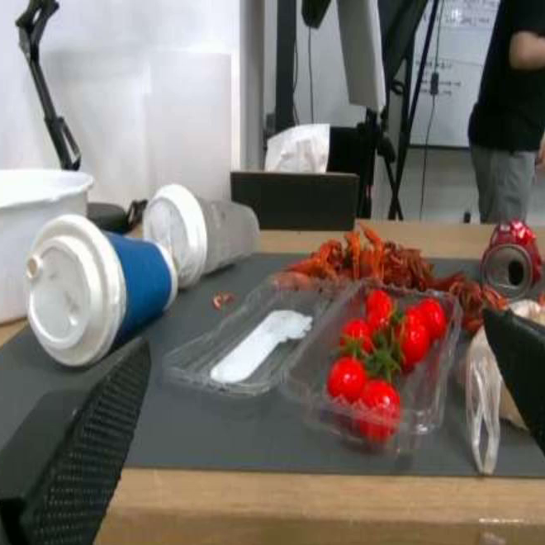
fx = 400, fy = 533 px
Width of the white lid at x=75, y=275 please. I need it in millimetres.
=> 78 mm
